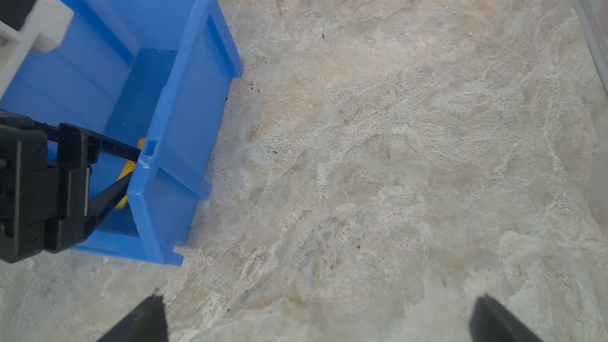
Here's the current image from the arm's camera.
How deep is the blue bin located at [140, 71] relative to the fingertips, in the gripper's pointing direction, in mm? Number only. 313
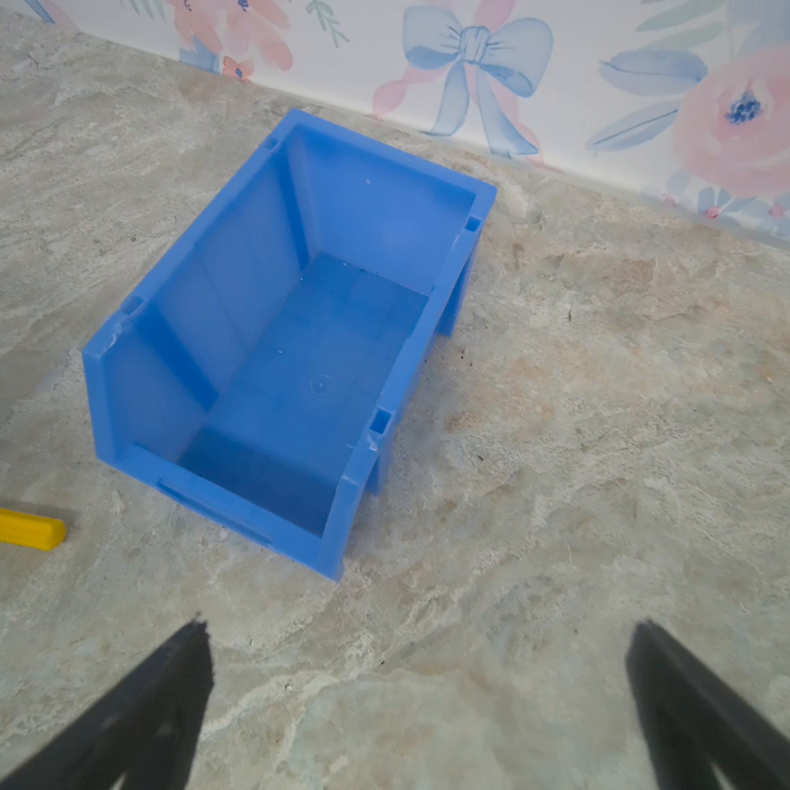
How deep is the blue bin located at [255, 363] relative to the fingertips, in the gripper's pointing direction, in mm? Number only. 254
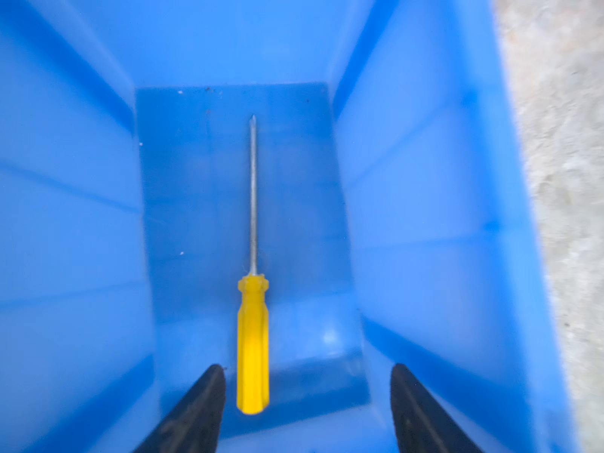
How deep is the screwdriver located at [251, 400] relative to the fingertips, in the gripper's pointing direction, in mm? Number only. 20
